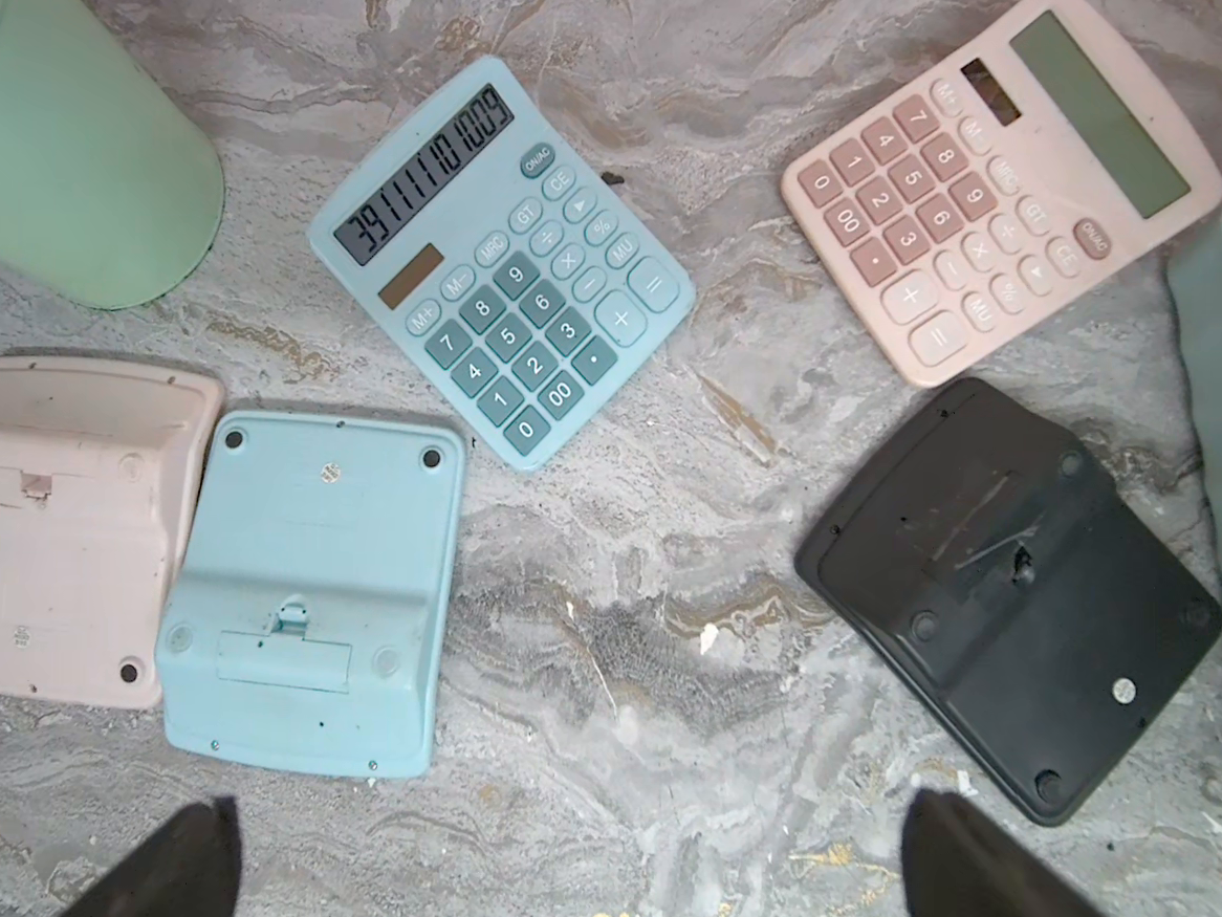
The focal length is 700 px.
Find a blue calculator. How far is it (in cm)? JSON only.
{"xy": [479, 240], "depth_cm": 31.8}
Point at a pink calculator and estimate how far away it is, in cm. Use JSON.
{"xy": [1024, 170], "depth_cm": 31.3}
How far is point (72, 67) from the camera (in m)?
0.257
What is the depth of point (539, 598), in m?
0.314
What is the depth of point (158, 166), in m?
0.305
